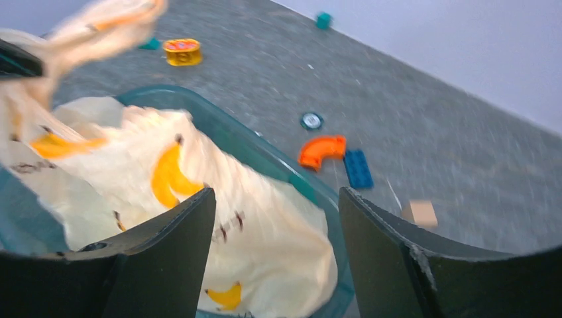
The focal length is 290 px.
Query: Where does the yellow banana at pixel [170, 180] sit laterally compared with the fingertips? Round it.
Result: left: 7 cm
Query: Is the blue block at pixel [358, 171] beyond where the jaws end up after a 39 cm advance along their pointing direction? (Y/N)
Result: N
Query: On which side, left or right, of the fingers is the blue block at pixel [358, 171]?
Result: right
